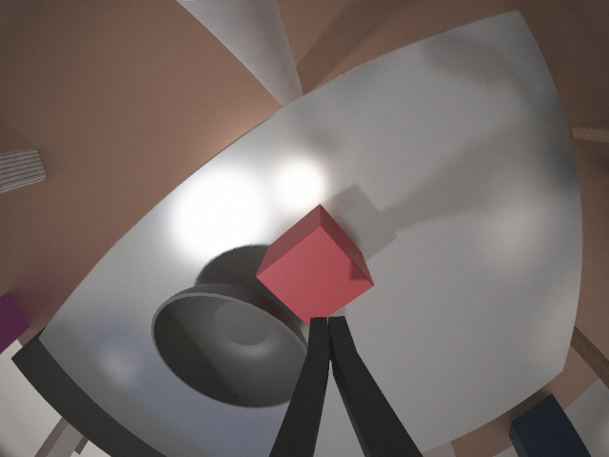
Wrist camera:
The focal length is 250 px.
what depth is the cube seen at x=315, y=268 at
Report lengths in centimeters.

Maybe 16 cm.

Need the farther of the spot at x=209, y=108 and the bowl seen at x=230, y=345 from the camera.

It's the spot at x=209, y=108.

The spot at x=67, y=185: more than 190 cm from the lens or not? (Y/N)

N.

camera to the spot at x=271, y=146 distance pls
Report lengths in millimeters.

The depth is 194 mm.

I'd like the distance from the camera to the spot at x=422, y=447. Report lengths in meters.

Somewhere near 0.35 m.

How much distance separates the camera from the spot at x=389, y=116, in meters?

The depth is 0.18 m.

